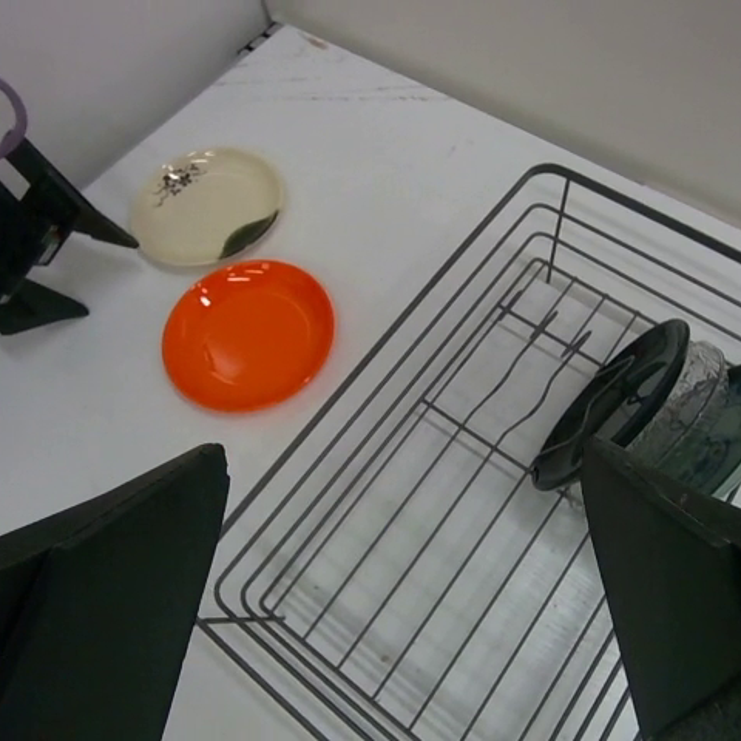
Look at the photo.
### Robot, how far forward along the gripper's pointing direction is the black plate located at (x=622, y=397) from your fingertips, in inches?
roughly 6.1 in

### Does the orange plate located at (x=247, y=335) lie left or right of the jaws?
left

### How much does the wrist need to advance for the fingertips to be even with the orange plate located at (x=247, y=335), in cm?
roughly 29.3 cm

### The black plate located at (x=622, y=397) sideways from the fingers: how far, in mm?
132 mm to the right

